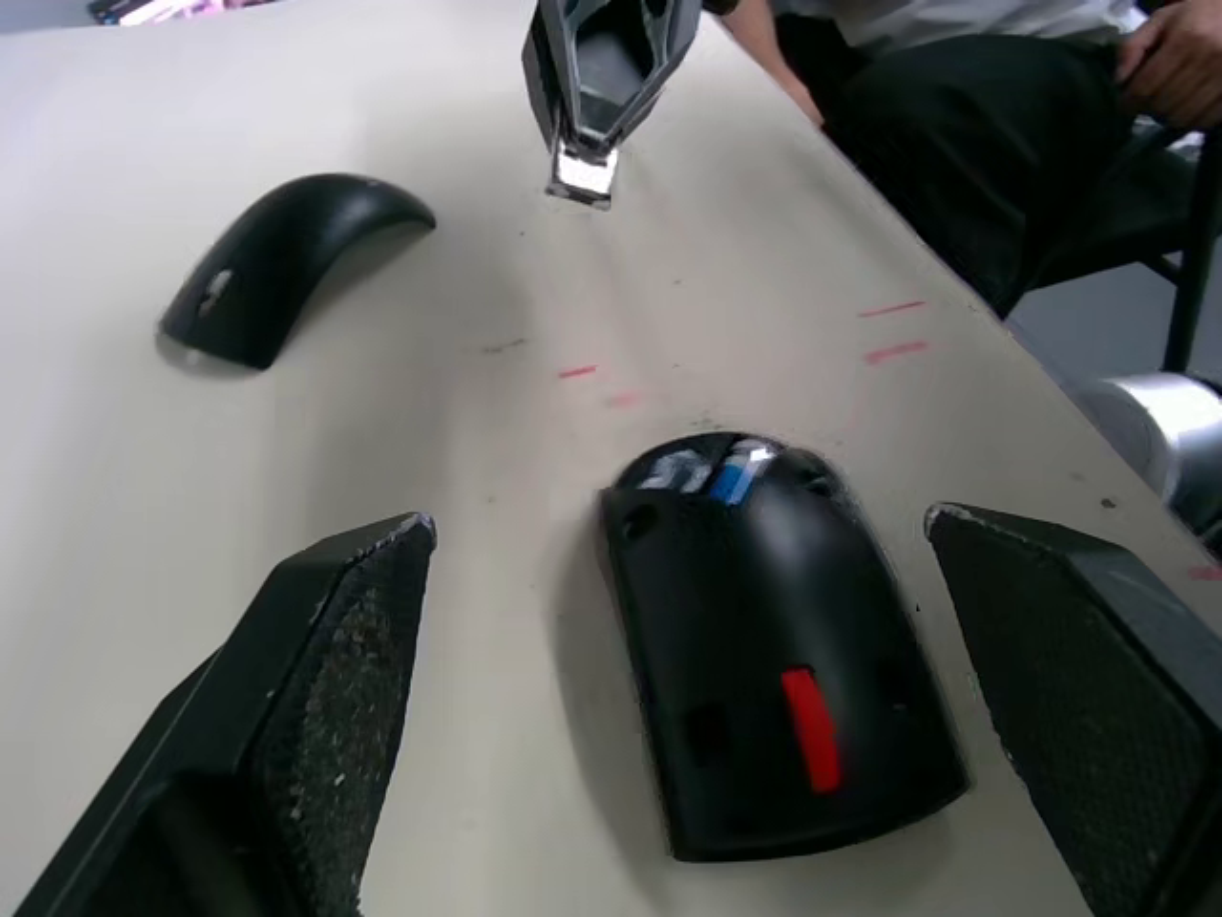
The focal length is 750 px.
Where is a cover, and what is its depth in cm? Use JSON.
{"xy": [287, 260], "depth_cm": 26.2}
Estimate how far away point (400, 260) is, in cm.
30.1
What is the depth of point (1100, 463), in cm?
20.3
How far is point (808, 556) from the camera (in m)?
0.157
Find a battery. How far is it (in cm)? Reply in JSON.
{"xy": [732, 474], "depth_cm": 17.6}
